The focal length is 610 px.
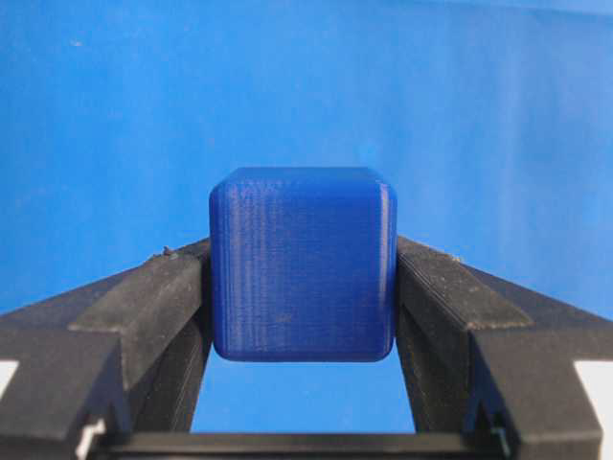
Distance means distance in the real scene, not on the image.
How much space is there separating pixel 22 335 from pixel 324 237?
6.5cm

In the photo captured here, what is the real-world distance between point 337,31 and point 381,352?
252 mm

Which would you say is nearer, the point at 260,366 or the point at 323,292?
the point at 323,292

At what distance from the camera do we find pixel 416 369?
135mm

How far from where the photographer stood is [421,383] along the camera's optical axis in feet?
0.430

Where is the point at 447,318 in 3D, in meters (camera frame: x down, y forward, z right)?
(0.016, 0.105, 0.026)

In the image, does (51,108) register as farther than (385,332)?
Yes

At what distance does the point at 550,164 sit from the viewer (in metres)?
0.358

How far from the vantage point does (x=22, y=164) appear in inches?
13.74

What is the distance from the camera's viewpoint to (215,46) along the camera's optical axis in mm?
346

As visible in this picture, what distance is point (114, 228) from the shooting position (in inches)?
13.97

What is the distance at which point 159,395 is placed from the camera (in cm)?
12.8

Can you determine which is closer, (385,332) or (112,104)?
(385,332)

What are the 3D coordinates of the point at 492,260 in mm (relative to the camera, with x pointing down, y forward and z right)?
(21, 364, 117)

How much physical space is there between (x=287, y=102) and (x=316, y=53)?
3.2 centimetres

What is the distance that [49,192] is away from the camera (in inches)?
13.84

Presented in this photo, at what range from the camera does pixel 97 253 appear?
1.168ft

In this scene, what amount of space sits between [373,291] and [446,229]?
23.8cm

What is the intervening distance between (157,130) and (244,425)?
0.184 m

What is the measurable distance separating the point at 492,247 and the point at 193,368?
264 mm

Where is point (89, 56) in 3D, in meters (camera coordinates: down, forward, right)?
(-0.096, 0.344, -0.117)
